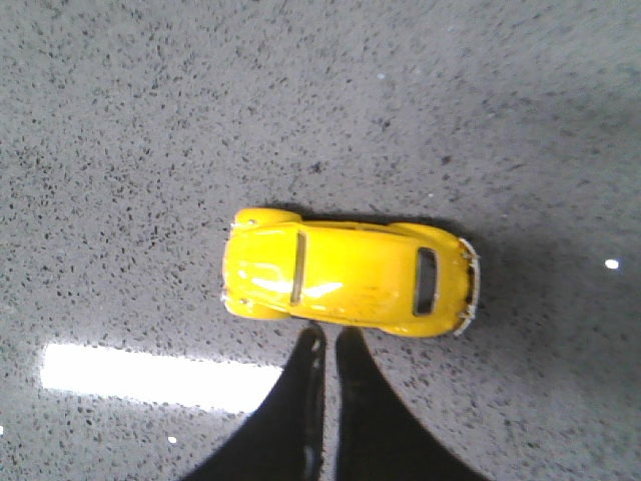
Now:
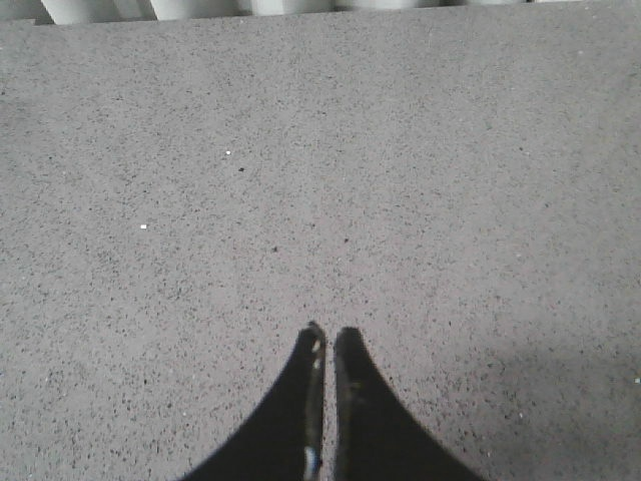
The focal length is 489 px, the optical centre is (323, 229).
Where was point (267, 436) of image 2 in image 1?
on the gripper
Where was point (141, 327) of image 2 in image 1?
[97, 289]
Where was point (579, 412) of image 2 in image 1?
out of view
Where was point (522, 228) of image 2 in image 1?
out of view
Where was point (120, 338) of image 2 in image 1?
[66, 305]
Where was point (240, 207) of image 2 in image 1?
[255, 78]
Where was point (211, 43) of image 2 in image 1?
out of view
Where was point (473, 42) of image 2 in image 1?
out of view
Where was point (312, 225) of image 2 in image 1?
[385, 125]
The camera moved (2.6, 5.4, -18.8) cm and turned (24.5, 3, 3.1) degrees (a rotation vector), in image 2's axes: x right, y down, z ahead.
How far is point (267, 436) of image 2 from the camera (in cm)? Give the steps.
In image 1: it moves with the camera, so can't triangulate
Depth by eye ~ 7.2 cm
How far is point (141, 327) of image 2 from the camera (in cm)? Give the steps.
In image 1: (97, 289)
Lens distortion: small
With the camera's turn undone = (97, 289) rotated by (-24.5, -3, -3.1) degrees = (33, 551)
Shift in y = 551 - 327 = 224 px
Pixels from centre = 551 - 229 = 322 px
Depth = (focal length * move down - pixels from centre * move ahead) / shift = (489 * 5.4 - 322 * (-18.8)) / 224 = (2640.6 - (-6053.6)) / 224 = 8694.2 / 224 = 38.8 cm
